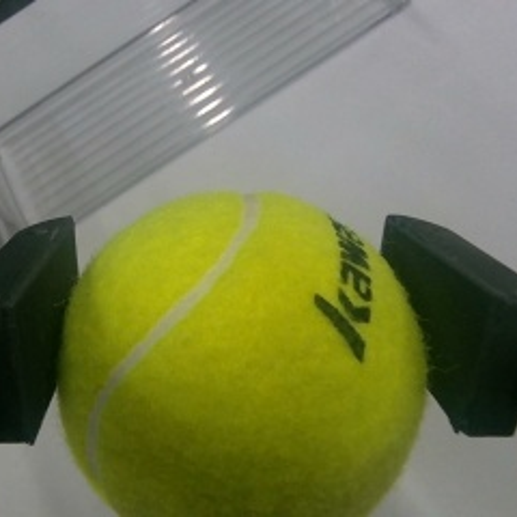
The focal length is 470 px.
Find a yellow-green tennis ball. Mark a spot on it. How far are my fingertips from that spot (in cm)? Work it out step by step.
Where the fingertips would meet: pixel (232, 285), depth ≈ 11.2 cm
Yellow-green tennis ball: pixel (242, 360), depth ≈ 6.5 cm
Ahead = object depth - fingertip depth = 6.5 - 11.2 = -4.7 cm
Right of the fingertips ≈ -0.2 cm
Down from the fingertips ≈ 0.8 cm
Straight-line distance = sqrt(ahead^2 + right^2 + down^2) = sqrt((-4.7)^2 + (-0.2)^2 + 0.8^2) = 4.8 cm
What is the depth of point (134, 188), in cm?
25.6
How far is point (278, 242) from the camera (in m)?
0.074
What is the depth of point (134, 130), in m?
0.272
